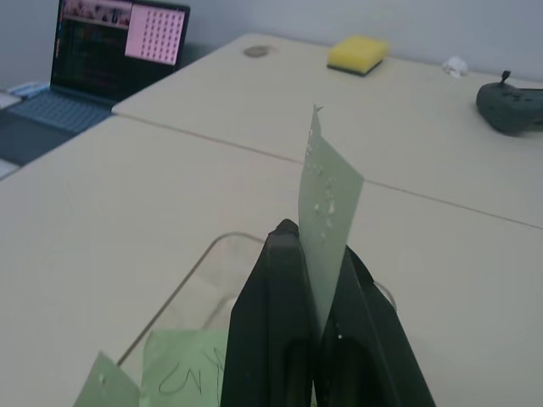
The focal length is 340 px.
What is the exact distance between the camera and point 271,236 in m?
0.080

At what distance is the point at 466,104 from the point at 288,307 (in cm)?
49.6

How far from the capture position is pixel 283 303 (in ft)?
0.203

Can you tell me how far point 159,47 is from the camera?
684 mm

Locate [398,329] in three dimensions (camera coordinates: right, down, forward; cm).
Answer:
(2.4, 2.3, 6.2)

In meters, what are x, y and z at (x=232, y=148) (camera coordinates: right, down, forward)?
(-0.042, -0.063, 0.362)

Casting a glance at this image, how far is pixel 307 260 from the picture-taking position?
73 mm

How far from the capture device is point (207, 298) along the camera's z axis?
0.686 feet

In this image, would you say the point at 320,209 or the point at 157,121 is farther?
the point at 157,121

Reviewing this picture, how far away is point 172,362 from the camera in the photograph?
16.0 cm

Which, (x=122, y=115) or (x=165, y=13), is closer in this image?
(x=122, y=115)

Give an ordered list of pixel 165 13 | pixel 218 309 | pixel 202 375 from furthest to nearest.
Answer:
pixel 165 13 > pixel 218 309 > pixel 202 375

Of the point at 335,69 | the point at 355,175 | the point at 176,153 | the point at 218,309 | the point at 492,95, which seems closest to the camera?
the point at 355,175

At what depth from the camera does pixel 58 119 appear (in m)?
0.604

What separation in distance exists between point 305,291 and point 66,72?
34.60 inches

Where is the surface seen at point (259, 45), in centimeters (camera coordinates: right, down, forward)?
(-2.3, -30.9, 63.2)

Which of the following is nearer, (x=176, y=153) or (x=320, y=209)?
(x=320, y=209)

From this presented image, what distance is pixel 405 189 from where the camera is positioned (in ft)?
1.022

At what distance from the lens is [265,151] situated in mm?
358

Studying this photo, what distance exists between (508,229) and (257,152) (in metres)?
0.239

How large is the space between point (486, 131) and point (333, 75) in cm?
23.4

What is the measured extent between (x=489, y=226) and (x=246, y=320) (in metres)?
0.282

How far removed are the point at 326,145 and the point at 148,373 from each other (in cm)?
14.3
